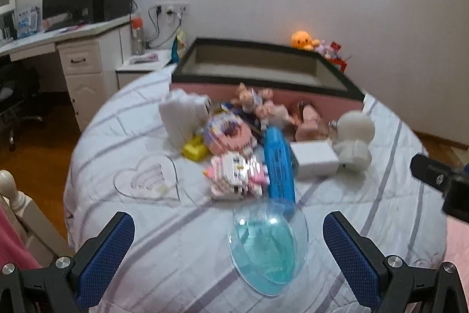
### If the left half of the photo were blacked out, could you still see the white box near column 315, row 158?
Yes

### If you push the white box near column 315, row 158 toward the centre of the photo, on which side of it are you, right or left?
Right

